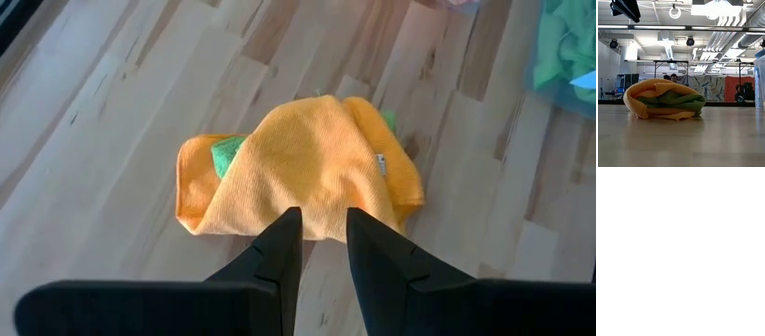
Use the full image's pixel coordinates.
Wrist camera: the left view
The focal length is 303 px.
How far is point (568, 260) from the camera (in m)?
0.349
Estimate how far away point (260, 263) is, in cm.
6.5
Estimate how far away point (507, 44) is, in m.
0.403
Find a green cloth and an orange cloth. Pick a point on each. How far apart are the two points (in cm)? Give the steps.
Green cloth: at (226, 151), depth ≈ 31.3 cm
Orange cloth: at (307, 168), depth ≈ 29.2 cm
Offset in the image plane ≈ 8.6 cm
Depth offset = 31.3 - 29.2 = 2.1 cm
Total distance = √(offset in the image plane² + depth offset²) = √(8.6² + 2.1²) = 8.9 cm
